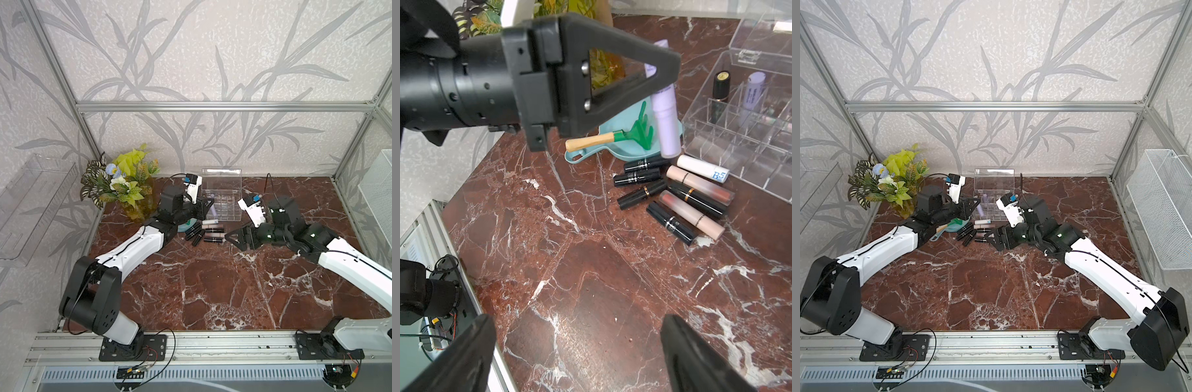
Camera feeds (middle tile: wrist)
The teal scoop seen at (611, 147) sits 35.0 cm from the gripper's fingertips.
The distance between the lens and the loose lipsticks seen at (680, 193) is 32.2 cm.
